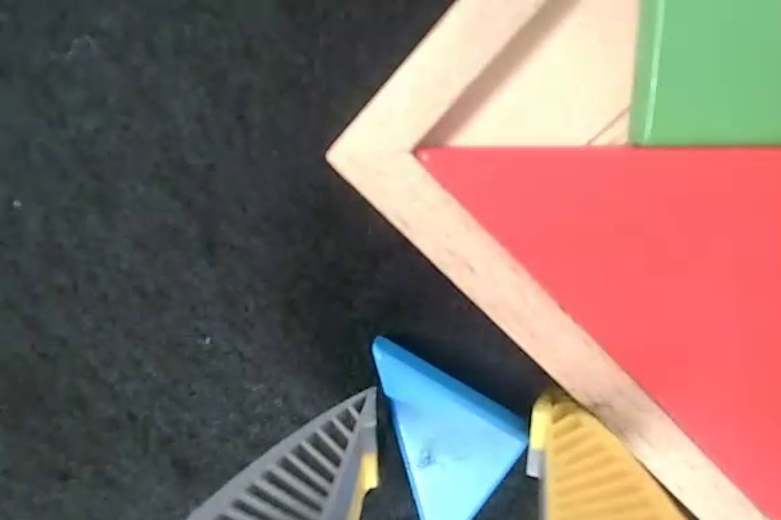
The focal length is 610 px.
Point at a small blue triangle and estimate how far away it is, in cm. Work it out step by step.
Position in the image: (445, 437)
Edges: (400, 451), (518, 417)
Size in pixels = √((518 − 400)² + (451 − 417)²) = 123 px
Physical size ≈ 2.3 cm
Distance from the camera = focal length × physical size / size in pixels = 610 × 2.3 / 123 = 11.4 cm
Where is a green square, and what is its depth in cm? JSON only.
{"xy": [753, 66], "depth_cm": 9.1}
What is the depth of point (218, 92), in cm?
10.2
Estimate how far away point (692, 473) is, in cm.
11.2
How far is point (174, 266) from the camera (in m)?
0.113
